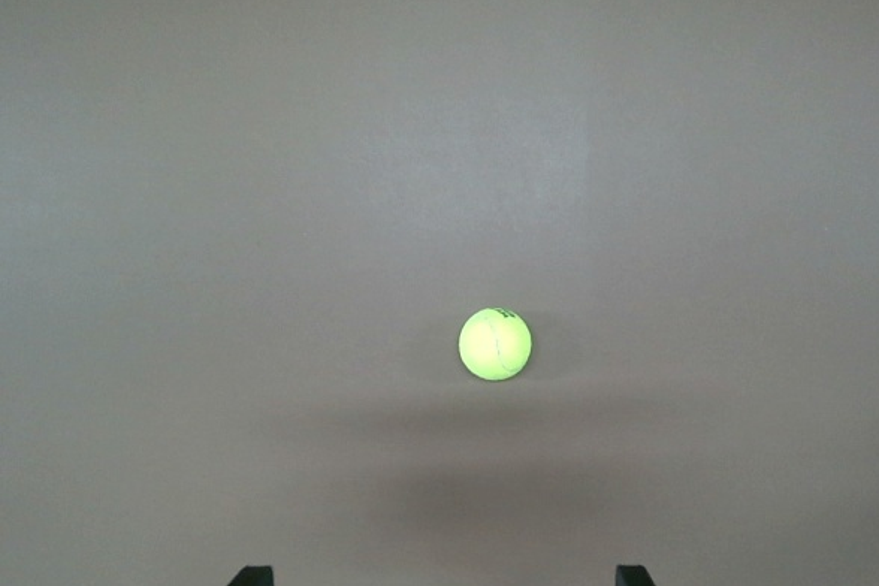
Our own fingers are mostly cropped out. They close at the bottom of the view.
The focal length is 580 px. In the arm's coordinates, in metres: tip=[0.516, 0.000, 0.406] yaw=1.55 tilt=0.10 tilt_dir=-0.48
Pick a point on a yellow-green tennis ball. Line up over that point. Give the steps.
Yellow-green tennis ball: at (497, 335)
Where the gripper would land: (489, 355)
Error right in the image ≈ 0.007 m
Error up in the image ≈ 0.018 m
Image right, in the arm's axes = (cos(yaw), sin(yaw)) = (cos(1.55), sin(1.55)) = (0.021, 1.000)
Image up, in the arm's axes = (-sin(yaw), cos(yaw)) = (-1.000, 0.021)
Move = error right × image right + error up × image up = 0.007 × (0.021, 1.000) + 0.018 × (-1.000, 0.021) = (-0.018, 0.007) m
Goal = tip + move = (0.516, 0.000) + (-0.018, 0.007) = (0.498, 0.007) m
Length of the move = √((-0.018)² + 0.007²) = 0.019 m
Lined up already (within 0.02 m)? 0.019 < 0.02, so yes
